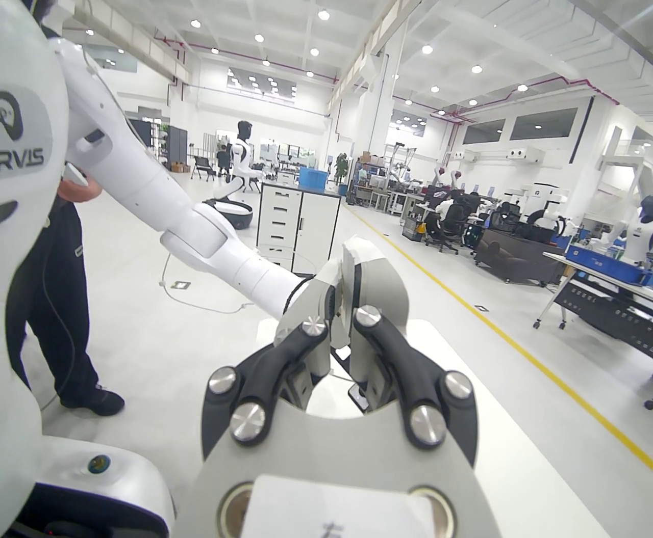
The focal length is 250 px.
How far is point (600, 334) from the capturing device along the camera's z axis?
259.6cm

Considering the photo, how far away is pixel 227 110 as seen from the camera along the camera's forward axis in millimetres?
6476

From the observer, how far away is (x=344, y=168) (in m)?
6.773

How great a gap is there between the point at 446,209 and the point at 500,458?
5107 millimetres

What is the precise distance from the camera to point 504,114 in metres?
6.418

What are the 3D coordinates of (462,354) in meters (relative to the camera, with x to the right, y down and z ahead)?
(0.980, 0.749, 1.900)

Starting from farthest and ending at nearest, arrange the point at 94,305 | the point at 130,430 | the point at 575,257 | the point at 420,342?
the point at 575,257 → the point at 94,305 → the point at 130,430 → the point at 420,342

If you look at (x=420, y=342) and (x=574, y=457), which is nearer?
(x=420, y=342)

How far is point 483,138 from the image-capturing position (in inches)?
269.41

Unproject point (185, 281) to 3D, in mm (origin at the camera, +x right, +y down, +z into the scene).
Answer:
(-1344, 202, 2103)

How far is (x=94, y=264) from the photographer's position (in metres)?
1.951

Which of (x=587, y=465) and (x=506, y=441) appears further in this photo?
(x=587, y=465)

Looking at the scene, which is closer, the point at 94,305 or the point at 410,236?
the point at 94,305

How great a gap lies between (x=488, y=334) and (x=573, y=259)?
1.003 m

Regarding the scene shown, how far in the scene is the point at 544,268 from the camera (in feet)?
11.738

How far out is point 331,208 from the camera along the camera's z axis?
2519mm

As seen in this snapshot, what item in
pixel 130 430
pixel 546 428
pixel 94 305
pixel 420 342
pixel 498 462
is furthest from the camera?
pixel 94 305

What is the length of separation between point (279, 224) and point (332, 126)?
17.748 ft

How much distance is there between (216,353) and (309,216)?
153.3cm

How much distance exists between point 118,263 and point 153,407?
163.3 cm

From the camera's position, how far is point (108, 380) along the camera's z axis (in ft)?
3.678

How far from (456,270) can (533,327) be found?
1.580 metres

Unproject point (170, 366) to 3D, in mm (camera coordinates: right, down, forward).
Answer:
(-942, 605, 1307)
